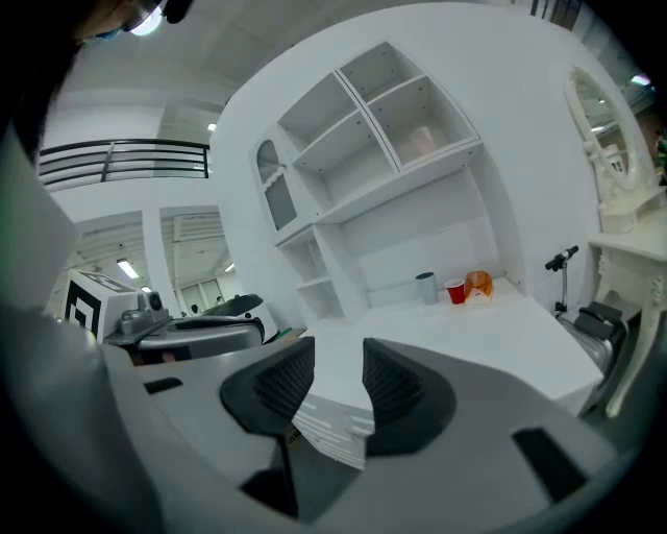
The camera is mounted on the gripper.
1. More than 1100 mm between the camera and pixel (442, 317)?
No.
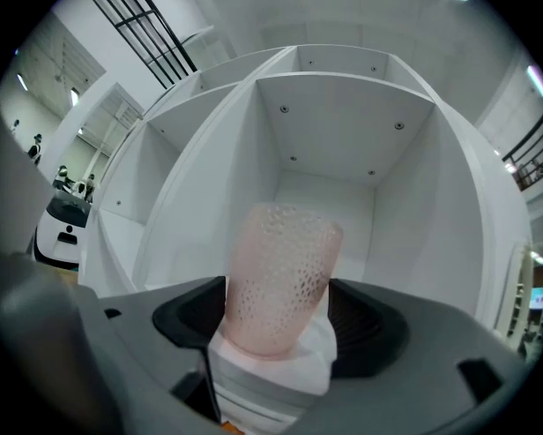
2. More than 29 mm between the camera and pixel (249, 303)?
Yes.
